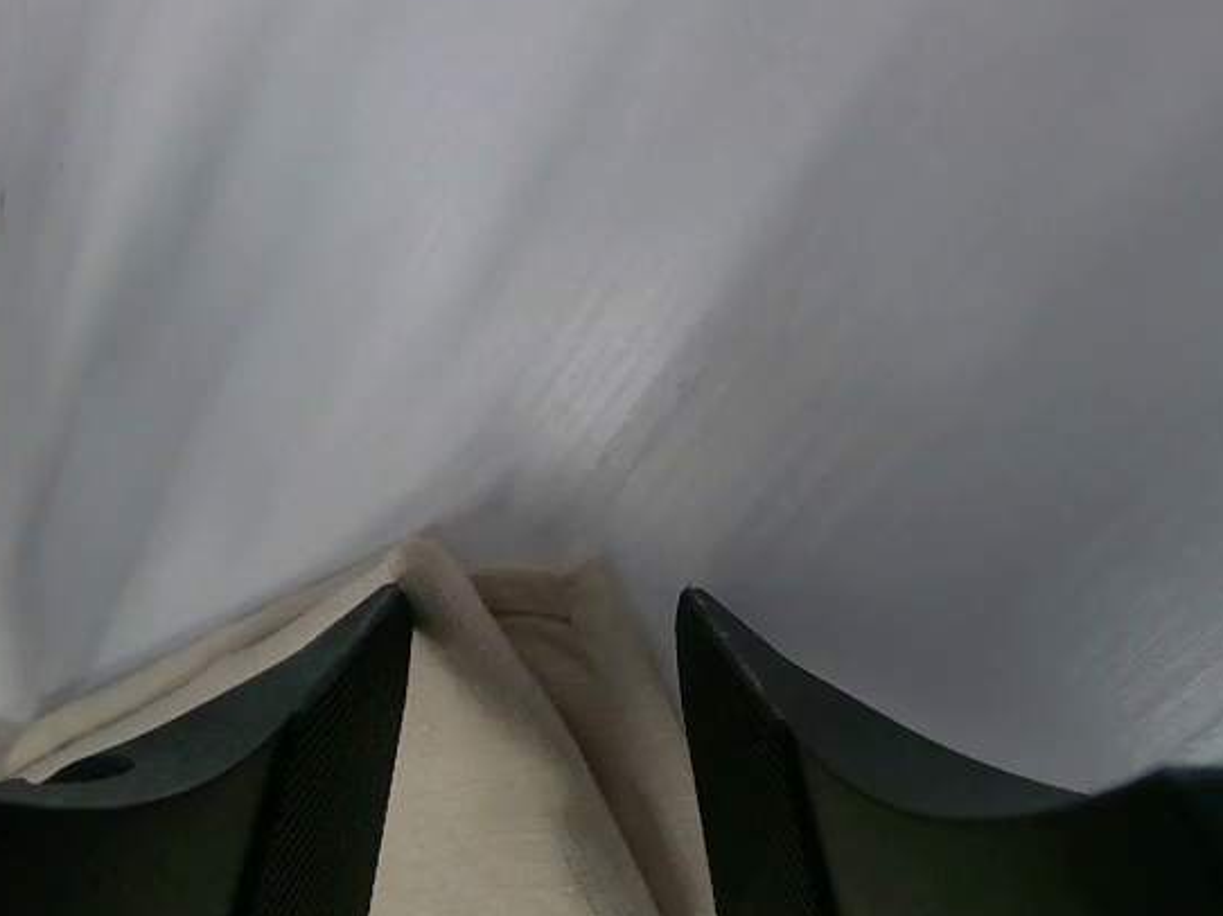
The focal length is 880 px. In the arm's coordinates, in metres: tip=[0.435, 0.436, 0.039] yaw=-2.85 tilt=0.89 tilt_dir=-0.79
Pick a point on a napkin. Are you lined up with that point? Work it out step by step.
Napkin: at (506, 867)
Spot straight below the gripper: (555, 610)
Error right in the picture ≈ -0.012 m
Error up in the picture ≈ -0.053 m
Picture right, in the arm's axes = (cos(yaw), sin(yaw)) = (cos(-2.85), sin(-2.85)) = (-0.958, -0.287)
Picture up, in the arm's axes = (-sin(yaw), cos(yaw)) = (0.287, -0.958)
Move = error right · picture right + error up · picture up = -0.012 · (-0.958, -0.287) + (-0.053) · (0.287, -0.958) = (-0.004, 0.054) m
New position = tip + move = (0.435, 0.436) + (-0.004, 0.054) = (0.431, 0.490) m
Length of the move = √((-0.004)² + 0.054²) = 0.054 m
Lined up (within 0.02 m)? 0.054 ≥ 0.02, so no
